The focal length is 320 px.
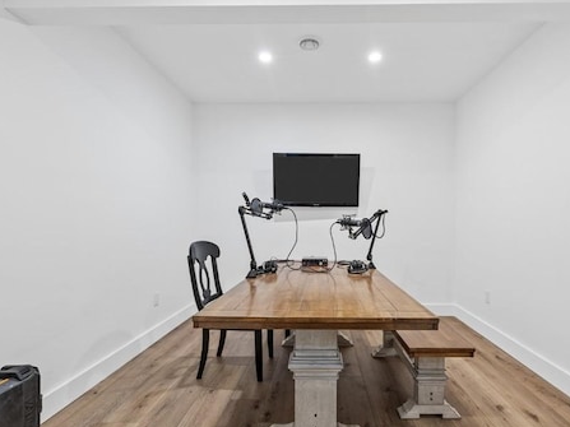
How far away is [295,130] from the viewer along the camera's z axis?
3860 millimetres

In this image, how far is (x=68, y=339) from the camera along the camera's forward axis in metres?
2.15

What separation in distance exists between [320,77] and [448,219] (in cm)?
218

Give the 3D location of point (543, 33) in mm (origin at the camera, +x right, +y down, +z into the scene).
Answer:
(1906, -1317, 2212)

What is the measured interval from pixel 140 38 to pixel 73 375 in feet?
8.12

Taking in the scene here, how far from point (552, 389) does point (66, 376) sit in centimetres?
313

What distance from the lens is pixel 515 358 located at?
2376 millimetres

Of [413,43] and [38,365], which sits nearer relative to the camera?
[38,365]

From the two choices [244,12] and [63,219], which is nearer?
[244,12]

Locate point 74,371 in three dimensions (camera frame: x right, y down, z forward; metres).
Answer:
(-1.31, 1.01, 2.17)

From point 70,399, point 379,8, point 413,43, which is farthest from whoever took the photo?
point 413,43

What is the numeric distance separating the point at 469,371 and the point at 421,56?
8.52 feet

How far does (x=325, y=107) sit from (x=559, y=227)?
264 cm

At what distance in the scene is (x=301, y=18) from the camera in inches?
70.9

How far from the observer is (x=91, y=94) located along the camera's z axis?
2429mm

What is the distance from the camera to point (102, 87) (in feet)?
8.35

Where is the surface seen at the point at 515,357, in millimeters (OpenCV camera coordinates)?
(1884, 1171, 2383)

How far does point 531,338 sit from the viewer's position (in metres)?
2.24

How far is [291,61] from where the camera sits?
2.93m

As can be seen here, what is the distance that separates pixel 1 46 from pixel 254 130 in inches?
92.7

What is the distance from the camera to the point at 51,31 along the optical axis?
6.94 ft

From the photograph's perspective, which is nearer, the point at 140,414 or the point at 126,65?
the point at 140,414

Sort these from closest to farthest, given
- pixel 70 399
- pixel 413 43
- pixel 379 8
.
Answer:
pixel 379 8, pixel 70 399, pixel 413 43
